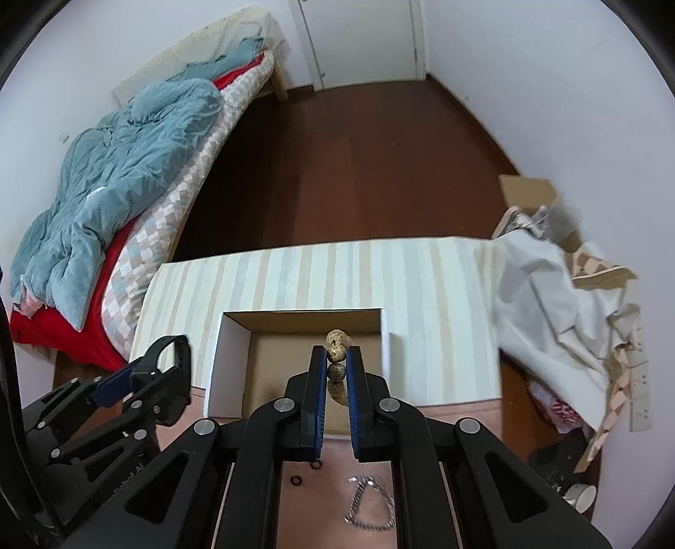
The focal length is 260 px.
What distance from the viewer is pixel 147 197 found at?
1.608 ft

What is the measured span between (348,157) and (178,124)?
0.805 meters

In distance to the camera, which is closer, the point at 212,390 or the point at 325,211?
the point at 212,390

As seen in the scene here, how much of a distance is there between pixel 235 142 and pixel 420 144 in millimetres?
1206

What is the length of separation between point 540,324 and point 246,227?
1107 millimetres

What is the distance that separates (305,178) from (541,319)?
1.087 meters

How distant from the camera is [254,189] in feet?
3.843

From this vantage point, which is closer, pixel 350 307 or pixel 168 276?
pixel 350 307

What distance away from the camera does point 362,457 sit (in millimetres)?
67

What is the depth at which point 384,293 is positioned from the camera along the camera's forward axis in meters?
0.323

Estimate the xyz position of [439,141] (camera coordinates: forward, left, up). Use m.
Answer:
(1.126, -0.542, 0.754)

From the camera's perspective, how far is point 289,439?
6.8 centimetres

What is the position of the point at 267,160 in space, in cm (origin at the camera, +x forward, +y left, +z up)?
(128.3, 37.8, 69.7)

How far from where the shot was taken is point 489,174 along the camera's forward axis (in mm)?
972

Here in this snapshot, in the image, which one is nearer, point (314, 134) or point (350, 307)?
point (350, 307)

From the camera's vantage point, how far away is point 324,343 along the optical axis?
0.307 meters

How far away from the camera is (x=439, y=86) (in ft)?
4.645

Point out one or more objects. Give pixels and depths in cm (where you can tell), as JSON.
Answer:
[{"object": "crumpled white cloth", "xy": [549, 291], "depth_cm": 46.9}, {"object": "striped cloth", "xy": [295, 274], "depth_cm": 36.1}, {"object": "silver chain", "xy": [370, 504]}, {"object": "open cardboard box", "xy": [230, 354], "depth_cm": 27.8}]
